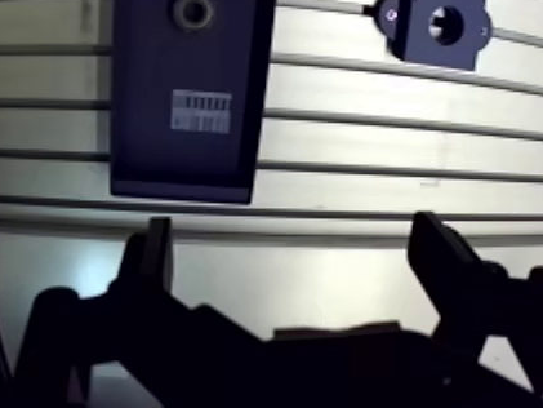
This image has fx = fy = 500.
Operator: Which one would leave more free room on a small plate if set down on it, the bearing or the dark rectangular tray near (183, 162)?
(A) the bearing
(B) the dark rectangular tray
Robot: (A) the bearing
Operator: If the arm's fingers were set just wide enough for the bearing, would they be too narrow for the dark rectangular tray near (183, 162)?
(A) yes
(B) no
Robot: (A) yes
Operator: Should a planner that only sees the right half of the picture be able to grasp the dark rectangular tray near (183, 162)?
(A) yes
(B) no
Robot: (B) no
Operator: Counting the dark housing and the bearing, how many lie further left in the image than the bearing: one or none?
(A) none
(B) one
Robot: (A) none
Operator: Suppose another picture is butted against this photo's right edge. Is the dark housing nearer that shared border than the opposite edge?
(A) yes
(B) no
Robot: (A) yes
